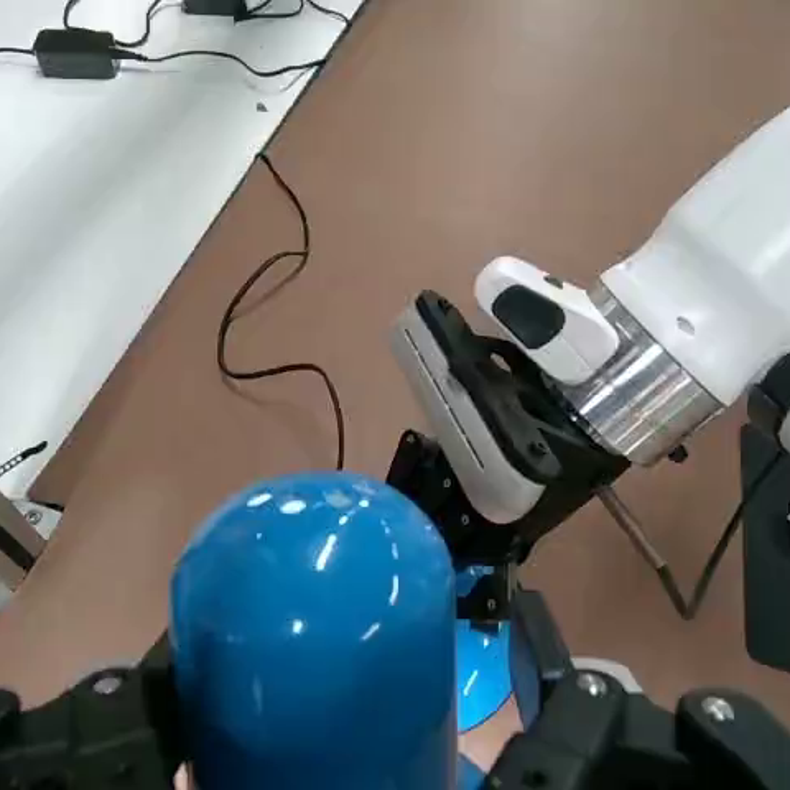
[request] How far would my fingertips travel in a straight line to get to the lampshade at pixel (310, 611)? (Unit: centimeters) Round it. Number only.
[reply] 5
